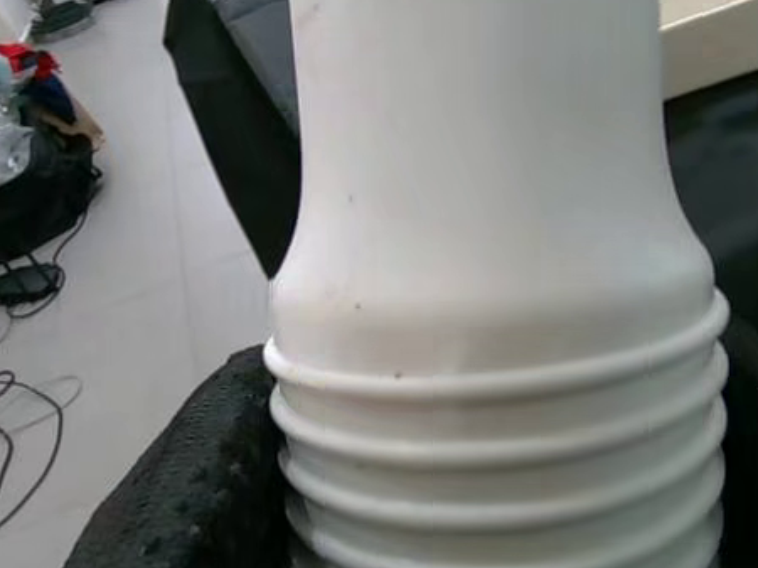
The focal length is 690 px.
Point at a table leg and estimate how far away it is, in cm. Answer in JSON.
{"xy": [484, 233], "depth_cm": 6.1}
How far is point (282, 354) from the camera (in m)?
0.071
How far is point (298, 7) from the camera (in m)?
0.068
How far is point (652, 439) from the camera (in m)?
0.063
